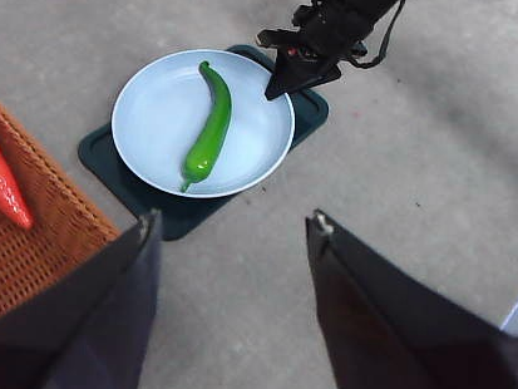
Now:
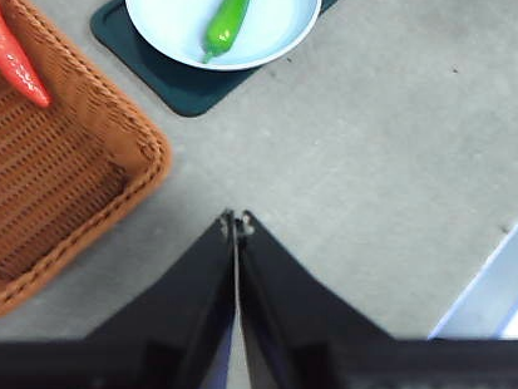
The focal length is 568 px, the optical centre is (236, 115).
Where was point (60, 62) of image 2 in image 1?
[47, 185]
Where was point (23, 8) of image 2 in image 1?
[17, 134]
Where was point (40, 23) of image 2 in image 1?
[32, 148]
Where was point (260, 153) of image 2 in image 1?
[233, 280]
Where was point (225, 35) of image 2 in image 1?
[203, 164]
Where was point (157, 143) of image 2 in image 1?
hidden
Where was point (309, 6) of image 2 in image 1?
[282, 139]
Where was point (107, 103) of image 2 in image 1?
[88, 226]
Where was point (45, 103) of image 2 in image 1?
[28, 225]
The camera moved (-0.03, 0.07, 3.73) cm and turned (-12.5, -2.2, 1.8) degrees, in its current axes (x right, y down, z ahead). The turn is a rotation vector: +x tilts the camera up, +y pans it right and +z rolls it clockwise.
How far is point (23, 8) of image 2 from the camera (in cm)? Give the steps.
Same point in image 1: (17, 134)
Lens distortion: small
Corrected for the turn = (17, 134) rotated by (12.5, 2.2, -1.8) degrees = (37, 16)
Parallax in x = 37 − 23 = 14 px
Pixels from centre = 37 − 236 = -199 px
Depth = (focal length × move right − pixels from centre × move ahead) ÷ parallax = (568 × (-0.03) − (-199) × 3.73) ÷ 14 = (-17.04 − (-742.27)) ÷ 14 = 725.23 ÷ 14 = 51.8 cm
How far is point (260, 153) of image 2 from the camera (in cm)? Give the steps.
Same point in image 1: (233, 280)
Lens distortion: small
Corrected for the turn = (233, 280) rotated by (12.5, 2.2, -1.8) degrees = (258, 151)
Parallax in x = 258 − 260 = -2 px, too small to triangulate
Estimated depth ≈ 52.6 cm
